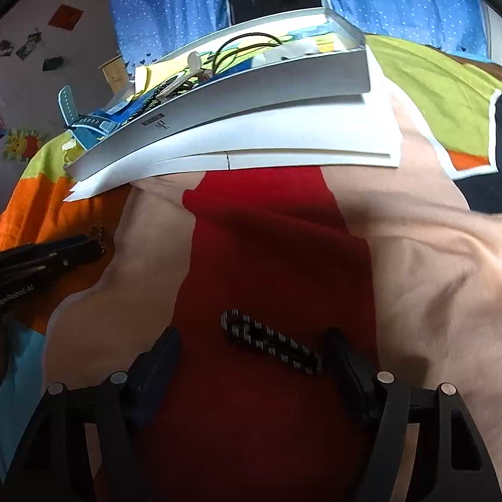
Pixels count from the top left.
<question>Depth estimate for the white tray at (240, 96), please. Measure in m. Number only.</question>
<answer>0.132</answer>
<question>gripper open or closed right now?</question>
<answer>Open</answer>
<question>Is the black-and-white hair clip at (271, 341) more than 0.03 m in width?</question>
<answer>No.</answer>
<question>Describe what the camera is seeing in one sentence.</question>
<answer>A small black item with white marks lies on a colorful patterned cloth between two dark gripper fingers, with a shallow box of odds and ends on white sheets behind it.</answer>
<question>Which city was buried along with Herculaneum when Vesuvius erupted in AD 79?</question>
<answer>Pompeii was buried in that eruption.</answer>
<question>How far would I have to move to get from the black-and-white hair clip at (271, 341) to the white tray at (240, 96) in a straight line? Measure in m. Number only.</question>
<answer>0.157</answer>
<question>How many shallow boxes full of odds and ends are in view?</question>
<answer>There is one.</answer>
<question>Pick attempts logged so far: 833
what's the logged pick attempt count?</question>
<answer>833 pick attempts</answer>
